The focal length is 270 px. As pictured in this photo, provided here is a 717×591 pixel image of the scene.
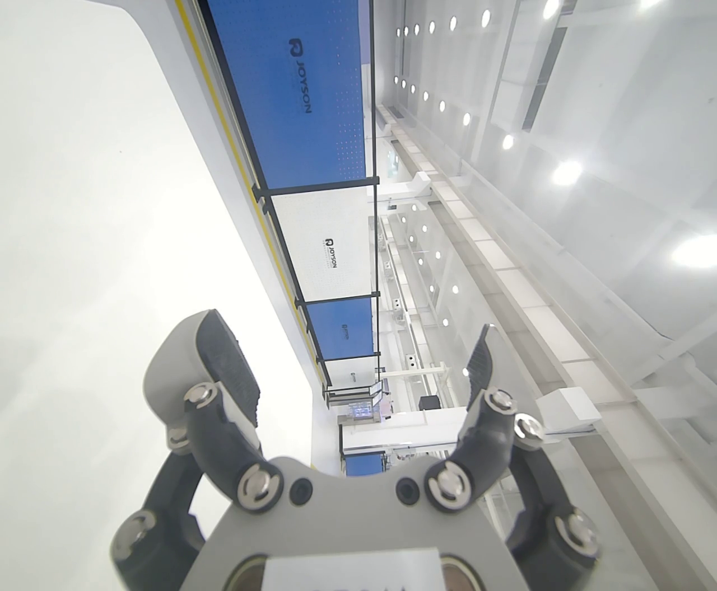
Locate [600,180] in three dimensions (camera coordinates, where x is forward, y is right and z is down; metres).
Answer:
(2.899, 2.913, -1.516)

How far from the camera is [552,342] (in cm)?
330.2

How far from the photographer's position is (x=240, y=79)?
1.668 meters

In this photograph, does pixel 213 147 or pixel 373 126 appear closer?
pixel 213 147

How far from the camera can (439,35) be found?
5493mm

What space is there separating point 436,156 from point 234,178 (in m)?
5.824

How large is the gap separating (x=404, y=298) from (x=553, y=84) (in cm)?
433.0

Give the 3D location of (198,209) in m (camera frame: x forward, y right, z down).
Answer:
(0.359, -0.218, -0.141)

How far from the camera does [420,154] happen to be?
645.3 centimetres

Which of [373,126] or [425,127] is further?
[425,127]

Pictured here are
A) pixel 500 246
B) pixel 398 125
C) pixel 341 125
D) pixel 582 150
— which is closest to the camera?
pixel 341 125

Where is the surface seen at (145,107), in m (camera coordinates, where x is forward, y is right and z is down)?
(0.272, -0.227, -0.223)

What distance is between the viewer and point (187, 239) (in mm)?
330

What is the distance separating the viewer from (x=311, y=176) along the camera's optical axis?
212.0 centimetres

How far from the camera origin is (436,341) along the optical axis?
5.828 meters

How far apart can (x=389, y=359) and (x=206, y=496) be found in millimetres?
5434

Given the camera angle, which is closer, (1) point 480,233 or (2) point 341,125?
(2) point 341,125

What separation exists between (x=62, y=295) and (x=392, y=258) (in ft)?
22.316

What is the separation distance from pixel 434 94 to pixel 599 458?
24.812ft

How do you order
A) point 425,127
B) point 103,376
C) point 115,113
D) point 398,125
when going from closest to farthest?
point 103,376
point 115,113
point 425,127
point 398,125

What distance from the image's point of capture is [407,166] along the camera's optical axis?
258.29 inches

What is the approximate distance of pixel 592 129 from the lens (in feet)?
9.522

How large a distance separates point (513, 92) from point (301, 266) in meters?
4.469
